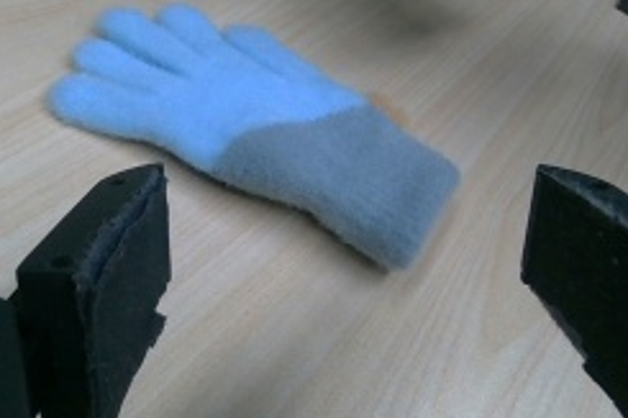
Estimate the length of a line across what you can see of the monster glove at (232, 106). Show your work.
Actual span ≈ 13.1 cm
Endpoints: (88, 41), (445, 203)
Apparent span = √((445 − 88)² + (203 − 41)²) = 392 px
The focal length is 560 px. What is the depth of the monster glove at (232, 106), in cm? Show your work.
Distance from the camera = focal length × actual span / apparent span = 560 × 13.1 / 392 = 18.7 cm
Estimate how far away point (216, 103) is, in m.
0.18
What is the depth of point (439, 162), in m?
0.19
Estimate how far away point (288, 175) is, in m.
0.16
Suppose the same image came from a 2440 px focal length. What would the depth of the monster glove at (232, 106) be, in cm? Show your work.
Distance from the camera = focal length × actual span / apparent span = 2440 × 13.1 / 392 = 81.5 cm
